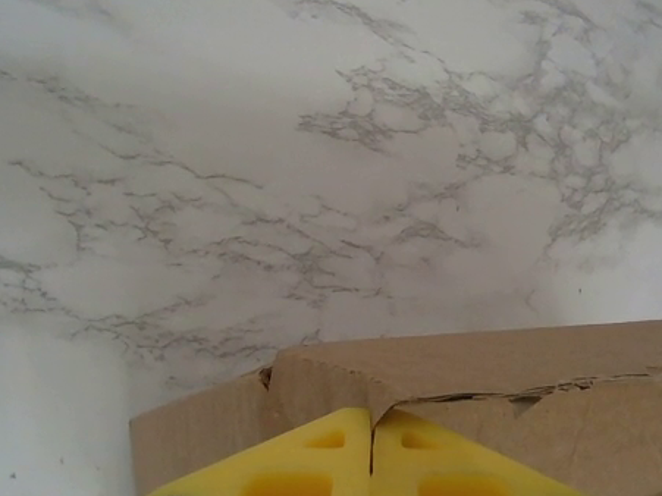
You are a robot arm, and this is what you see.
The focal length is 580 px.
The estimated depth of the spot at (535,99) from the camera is 18 inches.
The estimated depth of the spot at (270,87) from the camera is 14 inches.
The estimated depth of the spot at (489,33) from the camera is 18 inches.
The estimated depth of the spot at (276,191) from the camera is 13 inches.
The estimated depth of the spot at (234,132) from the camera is 13 inches.
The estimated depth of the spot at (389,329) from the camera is 13 inches.
